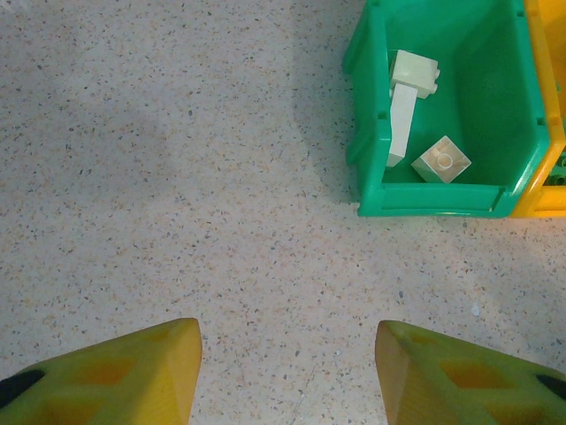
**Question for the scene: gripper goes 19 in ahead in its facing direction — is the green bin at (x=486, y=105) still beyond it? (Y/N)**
N

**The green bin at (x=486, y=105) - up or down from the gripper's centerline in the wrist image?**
up

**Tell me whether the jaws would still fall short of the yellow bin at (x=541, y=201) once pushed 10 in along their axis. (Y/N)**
N

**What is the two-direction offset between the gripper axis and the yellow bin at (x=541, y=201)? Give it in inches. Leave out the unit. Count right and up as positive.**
[7.6, -1.5]

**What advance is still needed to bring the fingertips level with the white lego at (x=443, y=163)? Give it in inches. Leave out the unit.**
8.0

